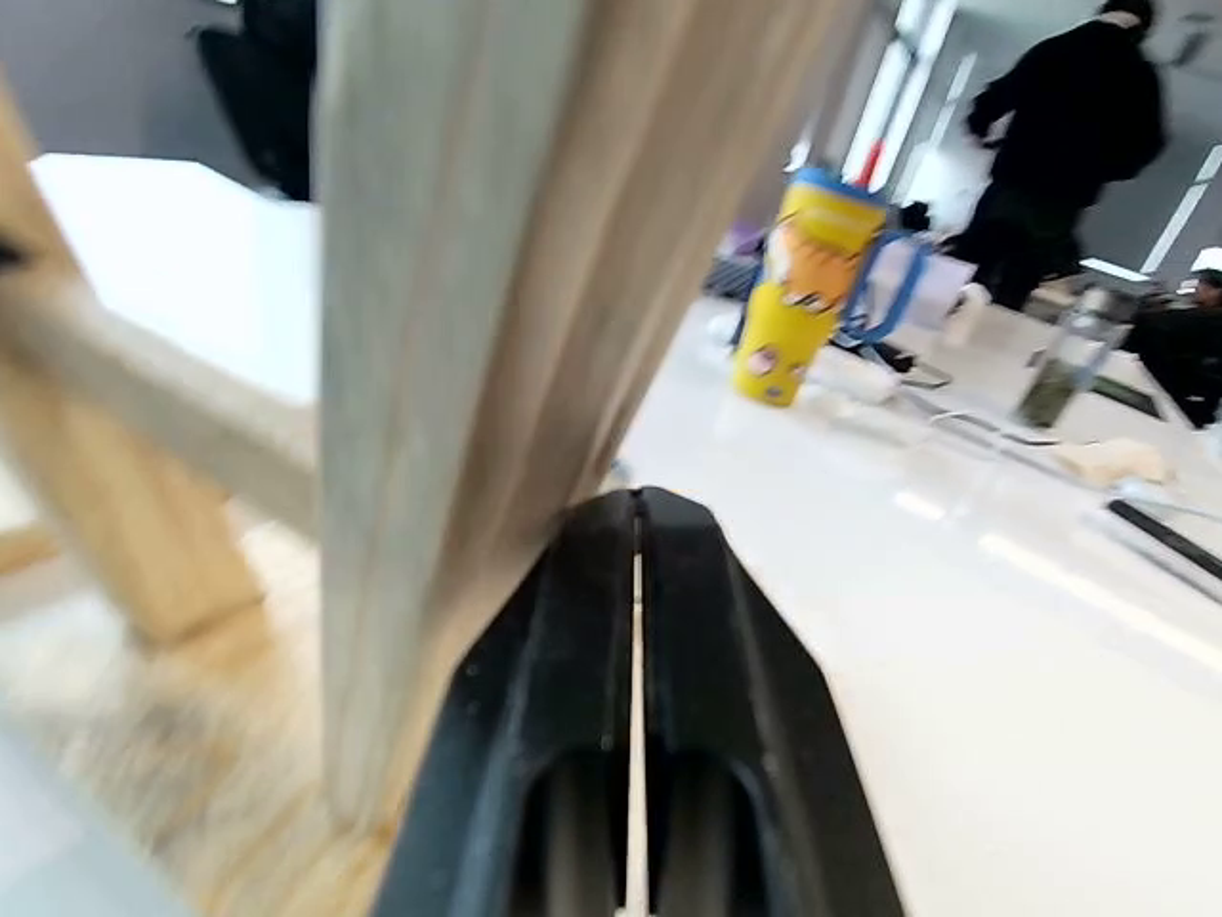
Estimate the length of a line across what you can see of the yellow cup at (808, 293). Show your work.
True size ~ 8.0 cm
Edge pixels: (762, 273), (842, 309)
Apparent size = sqrt((842 - 762)**2 + (309 - 273)**2) = 88 px
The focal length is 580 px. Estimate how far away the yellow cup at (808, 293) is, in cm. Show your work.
Depth = focal length * true size / apparent size = 580 * 8.0 / 88 = 52.7 cm
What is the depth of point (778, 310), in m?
0.531
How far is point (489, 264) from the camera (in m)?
0.065
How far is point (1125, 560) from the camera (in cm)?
49.0
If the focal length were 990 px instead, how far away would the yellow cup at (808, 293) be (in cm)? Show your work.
Depth = focal length * true size / apparent size = 990 * 8.0 / 88 = 90.0 cm
